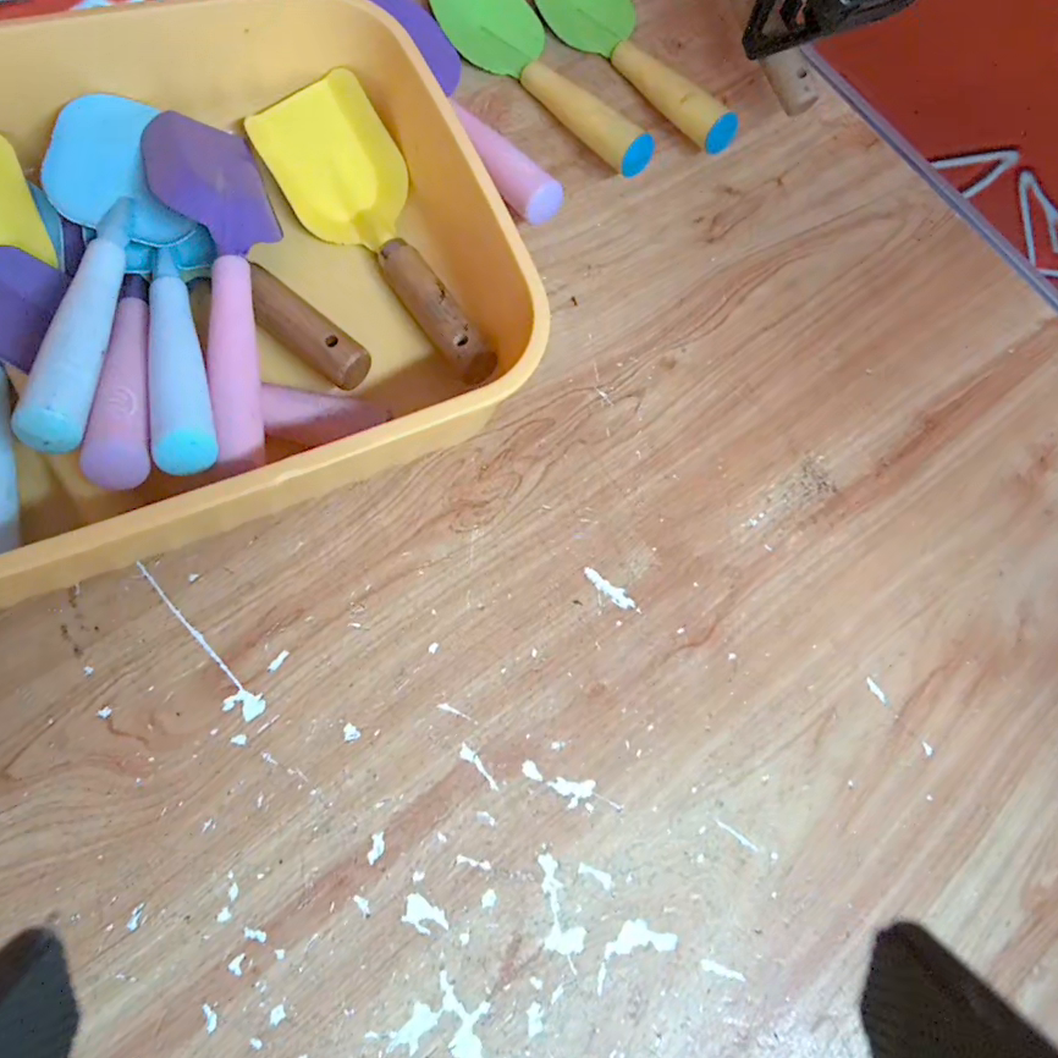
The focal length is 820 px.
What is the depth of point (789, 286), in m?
0.506
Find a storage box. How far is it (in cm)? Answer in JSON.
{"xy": [218, 54], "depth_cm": 41.7}
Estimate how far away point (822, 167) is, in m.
0.555
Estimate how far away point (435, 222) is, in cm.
43.6
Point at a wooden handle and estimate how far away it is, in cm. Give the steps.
Position in the image: (291, 319)
Edge pixels: (253, 290), (363, 378)
Apparent size = sqrt((363 - 253)**2 + (378 - 290)**2) = 141 px
Physical size ~ 6.9 cm
Depth = focal length * physical size / apparent size = 820 * 6.9 / 141 = 40.1 cm
